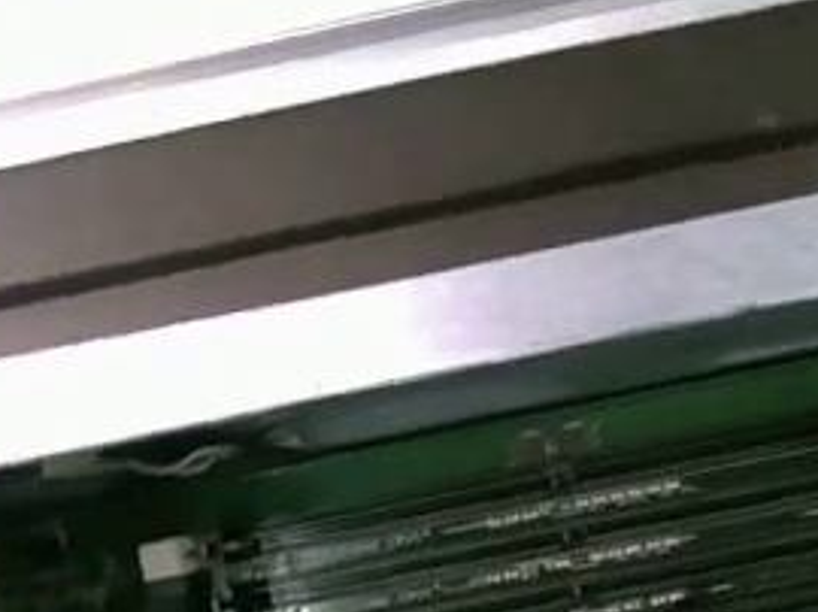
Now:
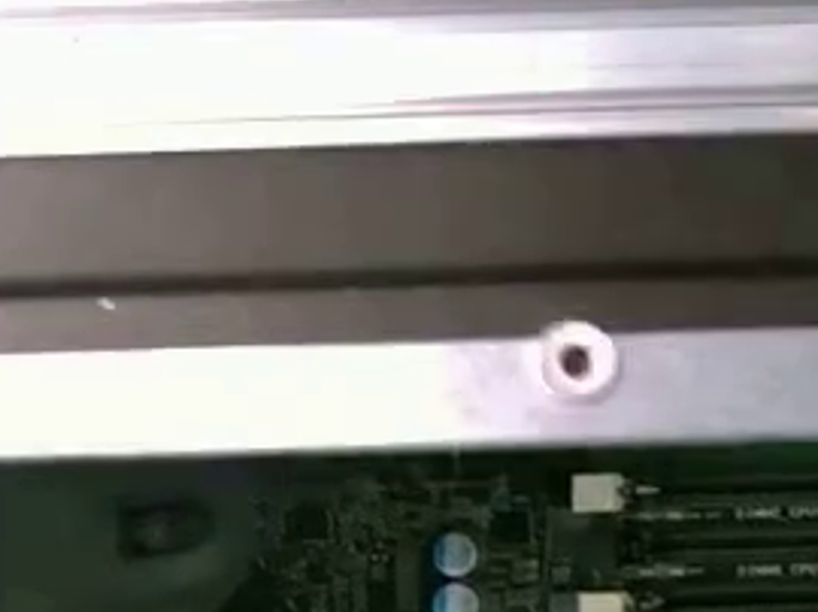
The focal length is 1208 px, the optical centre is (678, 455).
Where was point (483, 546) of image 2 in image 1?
out of view
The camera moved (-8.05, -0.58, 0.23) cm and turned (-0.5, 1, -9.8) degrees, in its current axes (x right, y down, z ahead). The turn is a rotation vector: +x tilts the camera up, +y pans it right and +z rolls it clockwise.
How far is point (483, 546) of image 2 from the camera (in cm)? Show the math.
Match in image 1: out of view, so can't triangulate
Depth by eye ≈ 22.0 cm
